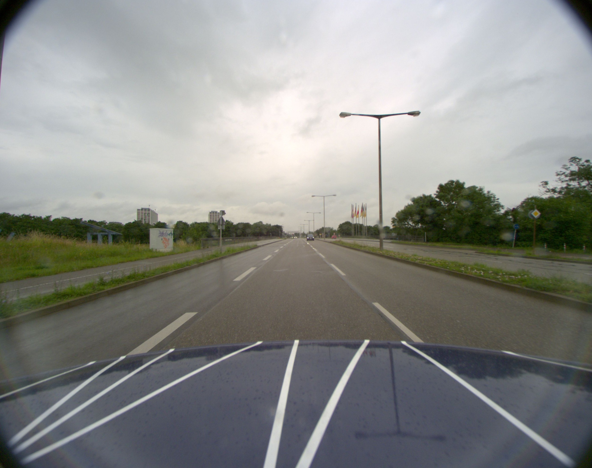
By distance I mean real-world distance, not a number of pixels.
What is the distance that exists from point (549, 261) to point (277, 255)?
1669cm

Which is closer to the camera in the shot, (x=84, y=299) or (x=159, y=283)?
(x=84, y=299)

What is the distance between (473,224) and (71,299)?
123ft

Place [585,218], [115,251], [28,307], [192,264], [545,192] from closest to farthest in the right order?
[28,307], [192,264], [115,251], [585,218], [545,192]

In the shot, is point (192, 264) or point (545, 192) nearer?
point (192, 264)

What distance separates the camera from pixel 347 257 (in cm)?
1389

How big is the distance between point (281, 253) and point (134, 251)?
11271 mm

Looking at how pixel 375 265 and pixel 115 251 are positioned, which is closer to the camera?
pixel 375 265

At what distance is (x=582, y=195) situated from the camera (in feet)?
85.3

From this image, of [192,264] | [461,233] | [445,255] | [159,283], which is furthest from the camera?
[461,233]

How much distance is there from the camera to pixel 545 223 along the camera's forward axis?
21.9m

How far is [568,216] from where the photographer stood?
67.8 ft

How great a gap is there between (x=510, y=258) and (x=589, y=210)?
19.0 m

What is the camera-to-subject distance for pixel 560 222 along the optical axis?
21302mm

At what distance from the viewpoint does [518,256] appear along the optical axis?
13560 millimetres

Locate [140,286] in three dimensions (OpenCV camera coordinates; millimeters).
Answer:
(-5463, 1755, 7250)

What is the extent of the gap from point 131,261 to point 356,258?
1372 centimetres

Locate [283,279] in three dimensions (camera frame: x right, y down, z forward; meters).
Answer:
(-0.52, 1.62, 7.81)

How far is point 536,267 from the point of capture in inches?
381

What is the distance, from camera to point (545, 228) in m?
22.0

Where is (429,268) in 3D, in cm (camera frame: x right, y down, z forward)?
(526, 129, 828)

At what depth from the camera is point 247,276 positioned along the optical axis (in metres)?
8.59

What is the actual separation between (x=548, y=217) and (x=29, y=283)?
128 ft
